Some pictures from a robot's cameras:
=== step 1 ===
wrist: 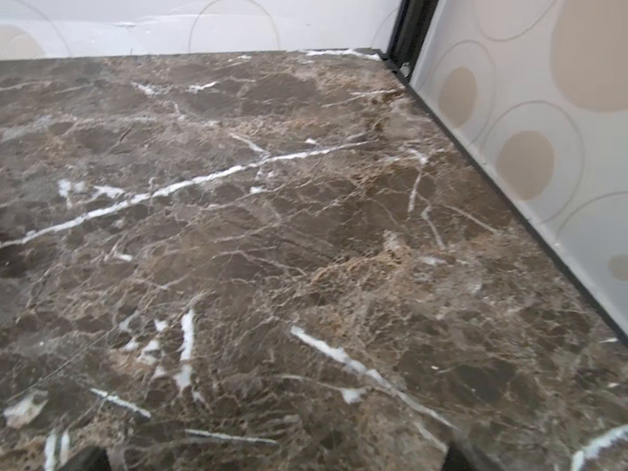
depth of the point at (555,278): 23.3 cm
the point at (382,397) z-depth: 16.6 cm
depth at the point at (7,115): 25.4 cm
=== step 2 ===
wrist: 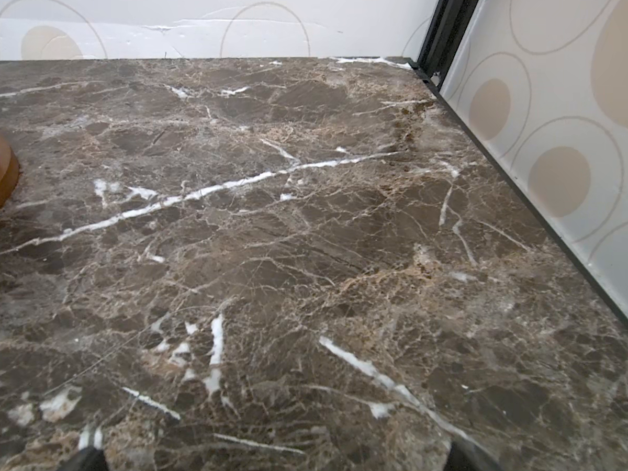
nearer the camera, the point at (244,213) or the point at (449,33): the point at (244,213)
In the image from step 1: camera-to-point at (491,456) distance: 15.8 cm
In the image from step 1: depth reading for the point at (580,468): 16.2 cm
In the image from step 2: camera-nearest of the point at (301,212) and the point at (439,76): the point at (301,212)
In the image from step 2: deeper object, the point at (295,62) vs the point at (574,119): the point at (295,62)
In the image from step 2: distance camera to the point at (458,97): 45.0 cm
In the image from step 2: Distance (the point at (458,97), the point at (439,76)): 3.5 cm
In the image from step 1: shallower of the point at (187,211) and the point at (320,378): the point at (320,378)
